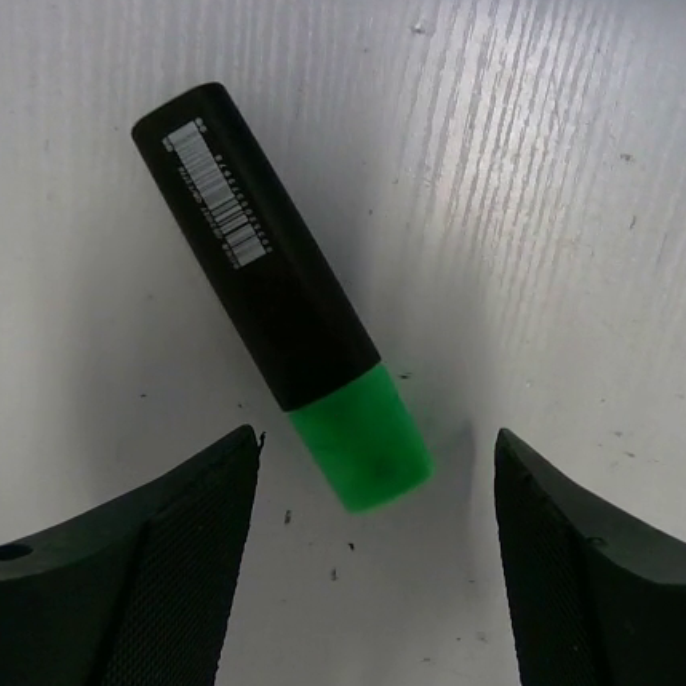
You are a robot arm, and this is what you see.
Moving straight along its axis, the tool tip reaches the level of the green-capped marker @ (287,303) after two centimetres.
The side-to-side move that centers the gripper on the green-capped marker @ (287,303) is two centimetres to the left.
